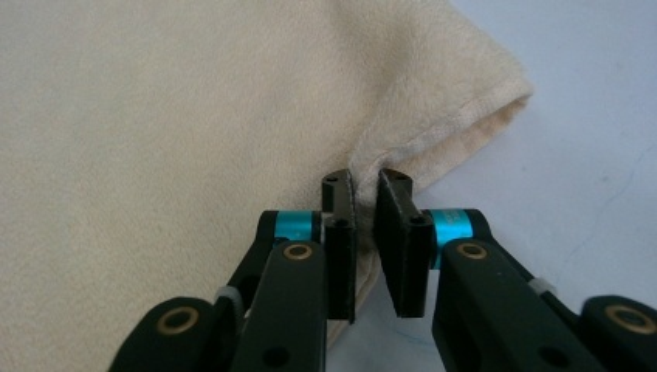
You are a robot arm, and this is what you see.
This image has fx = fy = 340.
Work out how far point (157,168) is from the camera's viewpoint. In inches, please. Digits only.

5.2

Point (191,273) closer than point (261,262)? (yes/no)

No

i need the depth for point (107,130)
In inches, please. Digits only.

5.6

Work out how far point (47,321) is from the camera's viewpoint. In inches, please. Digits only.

4.6

